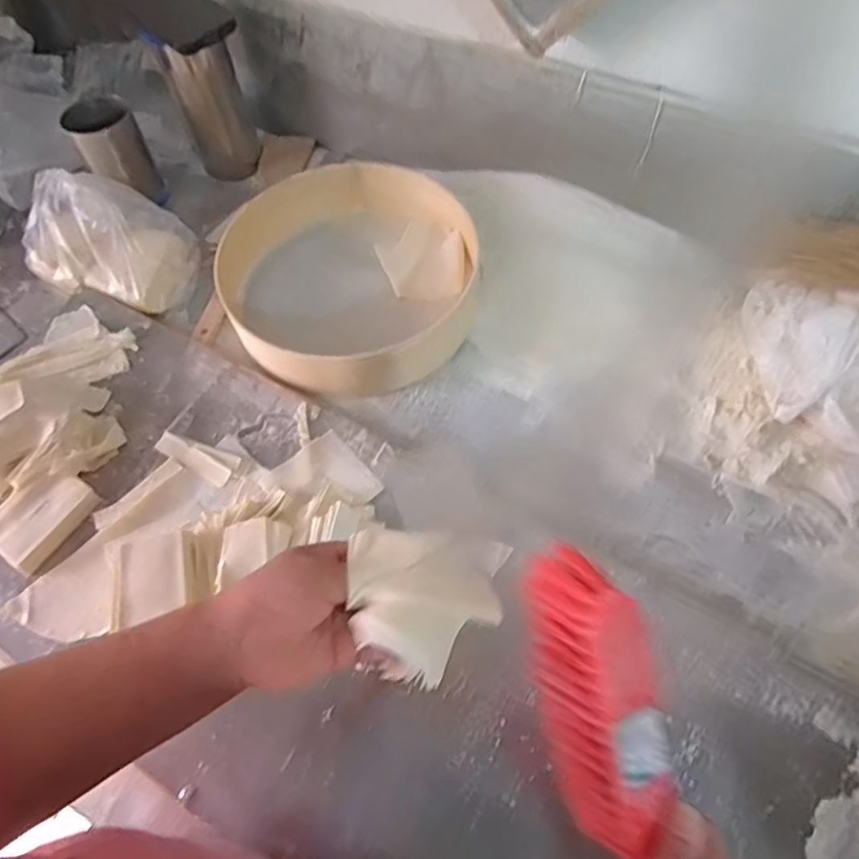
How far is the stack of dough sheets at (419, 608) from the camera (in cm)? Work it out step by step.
Endpoints: (346, 608), (502, 608)
Actual size ≈ 9.5 cm
Size in pixels = 502 − 346 = 156 px
Focal length ≈ 610 px
Distance = focal length × actual size / size in pixels = 610 × 9.5 / 156 = 37.1 cm
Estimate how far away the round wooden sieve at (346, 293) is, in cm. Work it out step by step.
Endpoints: (212, 275), (477, 275)
Actual size ≈ 31.8 cm
Size in pixels = 477 − 212 = 265 px
Distance = focal length × actual size / size in pixels = 610 × 31.8 / 265 = 73.2 cm
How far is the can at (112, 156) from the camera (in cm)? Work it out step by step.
Endpoints: (85, 97), (159, 204)
Actual size ≈ 17.2 cm
Size in pixels = √((159 − 85)² + (204 − 97)²) = 130 px
Distance = focal length × actual size / size in pixels = 610 × 17.2 / 130 = 80.7 cm
